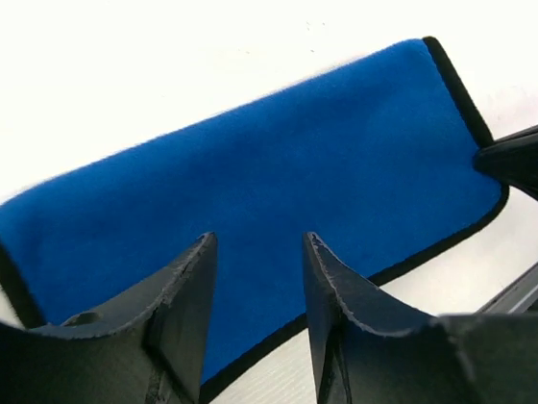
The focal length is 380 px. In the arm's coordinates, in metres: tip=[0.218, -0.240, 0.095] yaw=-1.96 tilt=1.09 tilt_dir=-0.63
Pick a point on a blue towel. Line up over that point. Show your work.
Blue towel: pixel (354, 155)
Where the gripper would land: (205, 242)
Error right in the picture ≈ 0.090 m
Error up in the picture ≈ 0.057 m
Picture right, in the arm's axes = (cos(yaw), sin(yaw)) = (cos(-1.96), sin(-1.96)) = (-0.379, -0.925)
Picture up, in the arm's axes = (-sin(yaw), cos(yaw)) = (0.925, -0.379)
Move = error right × picture right + error up × picture up = 0.090 × (-0.379, -0.925) + 0.057 × (0.925, -0.379) = (0.019, -0.105) m
Target = tip + move = (0.218, -0.240) + (0.019, -0.105) = (0.237, -0.345) m
Length of the move = √(0.019² + (-0.105)²) = 0.107 m
Lined up before moving (within 0.02 m)? 0.107 ≥ 0.02, so no
